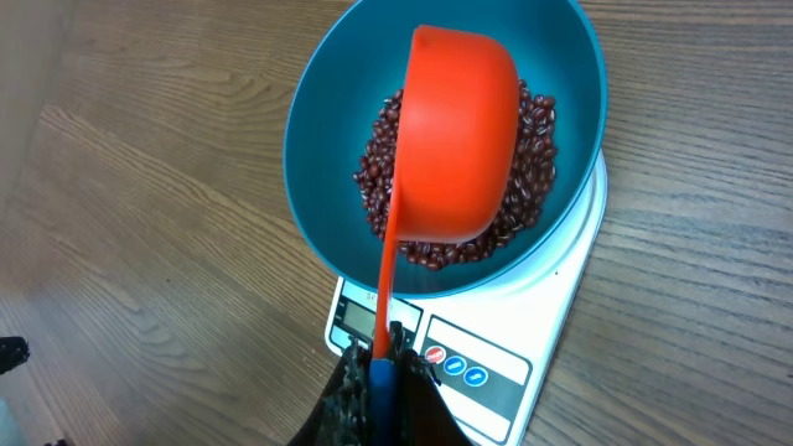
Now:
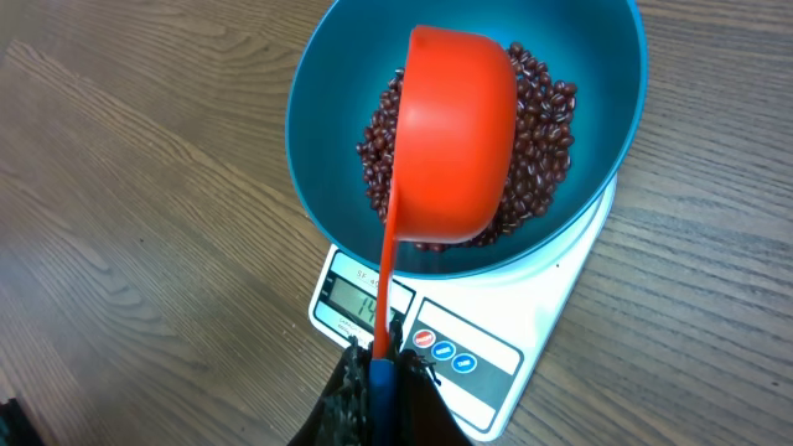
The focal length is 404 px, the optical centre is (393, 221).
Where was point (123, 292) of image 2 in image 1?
[154, 331]
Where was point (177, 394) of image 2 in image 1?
[210, 426]
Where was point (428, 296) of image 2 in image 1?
[435, 313]
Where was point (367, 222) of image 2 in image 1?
[368, 248]
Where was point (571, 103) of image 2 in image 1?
[551, 115]
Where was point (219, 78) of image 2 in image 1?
[228, 121]
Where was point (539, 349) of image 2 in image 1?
[547, 358]
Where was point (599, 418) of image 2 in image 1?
[615, 422]
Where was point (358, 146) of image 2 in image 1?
[355, 175]
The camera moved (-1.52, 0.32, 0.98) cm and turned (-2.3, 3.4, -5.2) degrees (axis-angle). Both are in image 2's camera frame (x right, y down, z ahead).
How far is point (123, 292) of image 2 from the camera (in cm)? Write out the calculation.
Same point in image 1: (154, 331)
Lens distortion: small
Corrected for the turn = (154, 331) rotated by (2.3, -3.4, 5.2) degrees = (114, 294)
Shift in x = 114 - 123 = -9 px, too small to triangulate
Estimated depth ≈ 41.7 cm
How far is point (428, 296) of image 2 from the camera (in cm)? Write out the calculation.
Same point in image 1: (435, 313)
Lens distortion: small
Corrected for the turn = (435, 313) rotated by (2.3, -3.4, 5.2) degrees = (403, 298)
Shift in x = 403 - 428 = -25 px
Pixels from centre = 403 - 393 = 10 px
Depth = (focal length · move right - pixels from centre · move ahead) / shift = (404 · (-1.52) - 10 · 0.98) / (-25) = (-614.08 - 9.8) / (-25) = -623.88 / (-25) = 25.0 cm
